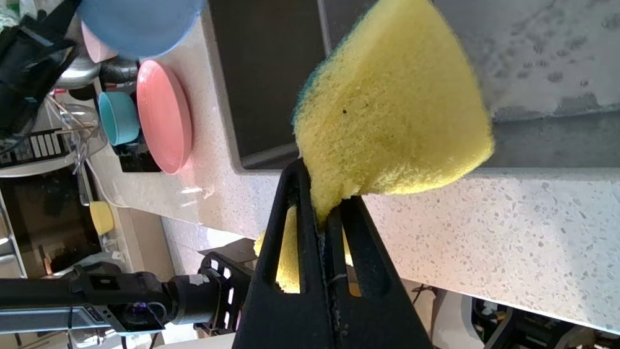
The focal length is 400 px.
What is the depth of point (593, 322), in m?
0.254
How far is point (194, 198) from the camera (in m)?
0.750
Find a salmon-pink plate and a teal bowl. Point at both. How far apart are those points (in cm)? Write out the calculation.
Salmon-pink plate: pixel (164, 111), depth ≈ 70.7 cm
Teal bowl: pixel (117, 106), depth ≈ 83.2 cm
Difference across the image ≈ 13.9 cm
Depth difference = 83.2 − 70.7 = 12.5 cm
Distance = √(difference across the image² + depth difference²) = √(13.9² + 12.5²) = 18.7 cm
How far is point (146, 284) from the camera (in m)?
0.650
